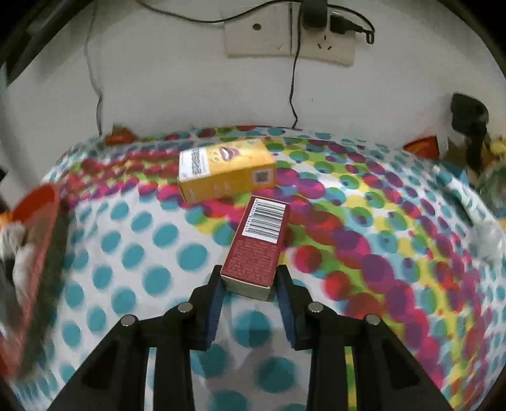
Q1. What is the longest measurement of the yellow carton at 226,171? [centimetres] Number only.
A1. 8.6

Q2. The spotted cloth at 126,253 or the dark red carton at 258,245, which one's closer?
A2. dark red carton

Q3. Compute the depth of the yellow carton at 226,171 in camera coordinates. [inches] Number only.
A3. 6.2

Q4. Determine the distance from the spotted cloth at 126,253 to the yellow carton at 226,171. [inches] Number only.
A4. 4.4

